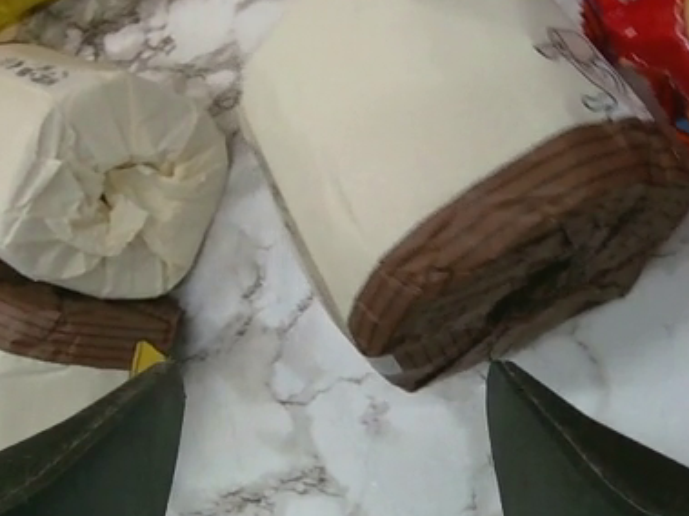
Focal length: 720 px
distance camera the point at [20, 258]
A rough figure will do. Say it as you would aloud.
three hundred five millimetres
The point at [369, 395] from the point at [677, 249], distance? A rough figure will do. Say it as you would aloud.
one hundred thirty-nine millimetres
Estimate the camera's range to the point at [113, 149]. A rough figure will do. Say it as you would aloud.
three hundred fourteen millimetres
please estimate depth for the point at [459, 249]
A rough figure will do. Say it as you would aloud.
one hundred seventy-six millimetres
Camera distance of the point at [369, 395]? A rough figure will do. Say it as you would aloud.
three hundred eleven millimetres
